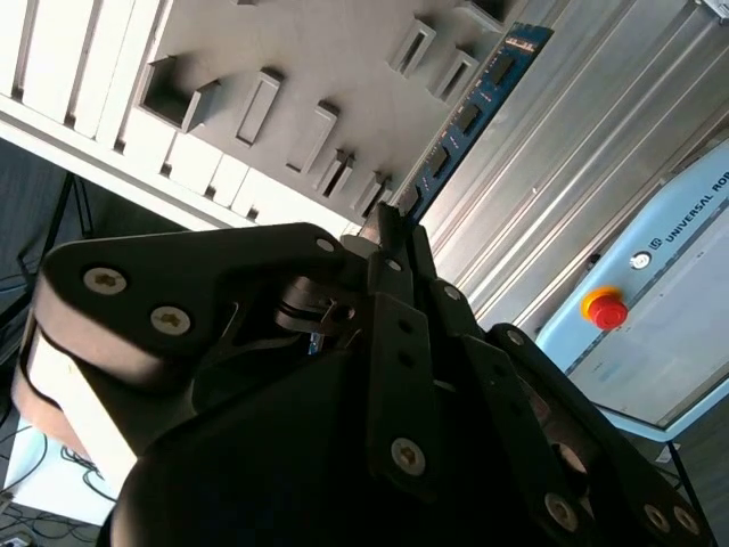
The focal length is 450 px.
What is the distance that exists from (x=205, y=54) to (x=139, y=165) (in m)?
0.11

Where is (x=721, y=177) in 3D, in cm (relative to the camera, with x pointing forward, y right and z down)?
(33.5, 26.9, -7.0)

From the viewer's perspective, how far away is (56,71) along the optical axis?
336mm

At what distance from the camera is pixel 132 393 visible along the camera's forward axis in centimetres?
7.1

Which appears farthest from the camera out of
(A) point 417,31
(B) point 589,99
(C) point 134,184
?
(C) point 134,184

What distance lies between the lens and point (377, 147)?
35.8 centimetres

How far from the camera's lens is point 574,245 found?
408 mm

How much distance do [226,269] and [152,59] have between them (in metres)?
0.31

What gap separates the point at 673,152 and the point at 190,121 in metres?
0.38

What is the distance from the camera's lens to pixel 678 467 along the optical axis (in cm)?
167.8

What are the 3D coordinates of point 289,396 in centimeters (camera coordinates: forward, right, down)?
(7.5, -1.2, 2.1)

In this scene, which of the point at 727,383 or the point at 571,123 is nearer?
the point at 571,123

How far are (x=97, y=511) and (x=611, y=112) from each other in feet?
7.37

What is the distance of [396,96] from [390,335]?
285 millimetres

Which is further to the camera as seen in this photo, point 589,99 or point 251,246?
point 589,99

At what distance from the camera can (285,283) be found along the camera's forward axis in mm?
110

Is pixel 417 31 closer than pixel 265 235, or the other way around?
pixel 265 235

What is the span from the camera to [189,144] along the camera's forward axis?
36.4 cm

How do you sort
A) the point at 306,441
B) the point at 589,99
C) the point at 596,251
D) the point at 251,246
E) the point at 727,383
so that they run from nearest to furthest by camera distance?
the point at 306,441, the point at 251,246, the point at 589,99, the point at 596,251, the point at 727,383

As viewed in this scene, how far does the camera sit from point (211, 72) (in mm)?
328

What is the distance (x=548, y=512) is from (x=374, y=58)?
0.32m

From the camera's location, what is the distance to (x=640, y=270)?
0.38 m

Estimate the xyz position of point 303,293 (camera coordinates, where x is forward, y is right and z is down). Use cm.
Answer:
(11.2, -1.5, 0.6)
